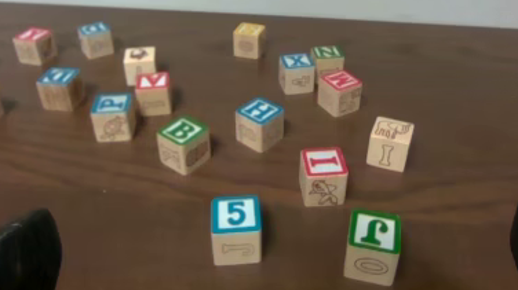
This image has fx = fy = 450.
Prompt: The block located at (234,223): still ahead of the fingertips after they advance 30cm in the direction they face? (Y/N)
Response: N.

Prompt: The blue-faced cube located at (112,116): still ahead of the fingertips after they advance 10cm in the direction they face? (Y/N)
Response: Y.

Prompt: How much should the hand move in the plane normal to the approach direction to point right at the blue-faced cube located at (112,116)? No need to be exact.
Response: 13cm left / 11cm down.

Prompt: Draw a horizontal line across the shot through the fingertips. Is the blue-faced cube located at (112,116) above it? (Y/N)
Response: Y.

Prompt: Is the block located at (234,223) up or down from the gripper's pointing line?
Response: Down.

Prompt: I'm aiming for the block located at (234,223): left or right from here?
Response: Left.

